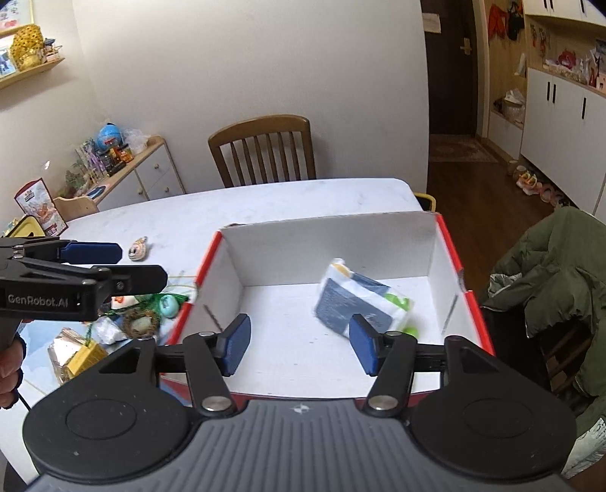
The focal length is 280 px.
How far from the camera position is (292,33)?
919mm

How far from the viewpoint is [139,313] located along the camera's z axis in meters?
0.395

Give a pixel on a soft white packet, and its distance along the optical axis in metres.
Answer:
(360, 299), 0.305 metres

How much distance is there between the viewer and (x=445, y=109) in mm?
2359

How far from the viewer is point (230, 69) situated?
1.036 meters

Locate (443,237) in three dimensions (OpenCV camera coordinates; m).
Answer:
(0.160, -0.017, 0.289)

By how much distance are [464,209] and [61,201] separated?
220.7cm

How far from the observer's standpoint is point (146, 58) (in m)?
0.969

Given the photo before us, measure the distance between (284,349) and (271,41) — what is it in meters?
1.187

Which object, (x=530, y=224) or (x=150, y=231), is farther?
(x=530, y=224)

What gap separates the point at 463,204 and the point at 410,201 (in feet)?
4.976

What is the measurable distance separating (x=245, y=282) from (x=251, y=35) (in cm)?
110.0

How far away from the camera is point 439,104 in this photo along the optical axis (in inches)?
91.59

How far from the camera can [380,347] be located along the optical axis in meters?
0.090

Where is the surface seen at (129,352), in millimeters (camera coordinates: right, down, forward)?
(-56, 32, 76)

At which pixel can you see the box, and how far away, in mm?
[447,242], 275 mm

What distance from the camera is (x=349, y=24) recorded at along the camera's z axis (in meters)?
0.873

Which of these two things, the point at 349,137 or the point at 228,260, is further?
the point at 349,137
